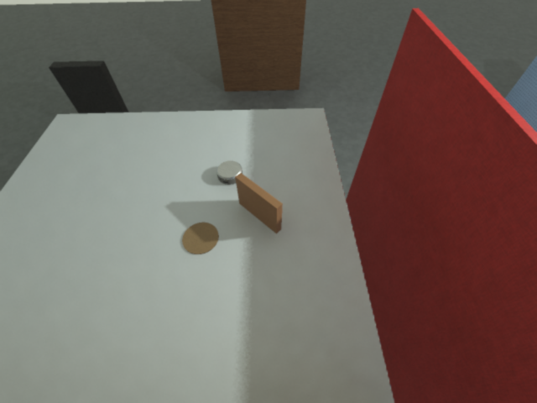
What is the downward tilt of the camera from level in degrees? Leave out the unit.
53
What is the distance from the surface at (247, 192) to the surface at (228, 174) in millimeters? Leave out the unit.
156
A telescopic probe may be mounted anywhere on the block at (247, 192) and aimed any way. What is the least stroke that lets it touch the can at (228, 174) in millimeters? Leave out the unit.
73
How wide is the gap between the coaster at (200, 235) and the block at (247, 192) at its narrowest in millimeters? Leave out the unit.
108
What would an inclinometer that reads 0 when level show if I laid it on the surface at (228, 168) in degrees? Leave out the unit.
0
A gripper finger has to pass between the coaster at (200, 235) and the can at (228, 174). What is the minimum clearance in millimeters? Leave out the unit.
155
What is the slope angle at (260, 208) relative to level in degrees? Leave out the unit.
90
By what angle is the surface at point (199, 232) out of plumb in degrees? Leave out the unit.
90
